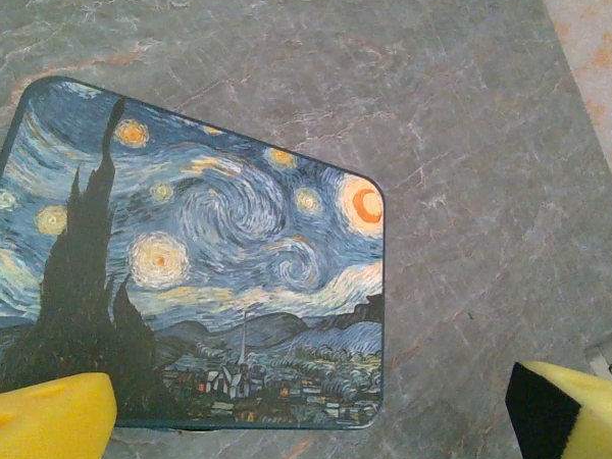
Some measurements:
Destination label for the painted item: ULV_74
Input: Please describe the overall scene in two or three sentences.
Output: A flat item with rounded corners, decorated with a swirling night-sky painting in the style of Van Gogh's The Starry Night, lies on a grey, marble-patterned surface. Two yellow gripper fingers, one of which shows a black face, extend into view at the lower left and lower right.
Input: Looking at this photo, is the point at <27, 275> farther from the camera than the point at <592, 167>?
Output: No.
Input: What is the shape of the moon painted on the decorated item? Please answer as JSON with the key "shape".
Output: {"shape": "crescent"}
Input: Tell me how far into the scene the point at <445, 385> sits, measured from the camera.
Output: 30.6 cm.
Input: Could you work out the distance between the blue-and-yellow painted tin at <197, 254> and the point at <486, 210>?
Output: 31.4 cm.
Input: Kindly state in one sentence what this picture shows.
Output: The picture shows an item bearing a Starry Night design resting on a grey veined surface, with yellow gripper fingers visible at the bottom edge.
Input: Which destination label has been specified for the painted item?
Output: ULV_74
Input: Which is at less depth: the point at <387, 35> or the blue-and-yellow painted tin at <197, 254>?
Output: The blue-and-yellow painted tin at <197, 254>.
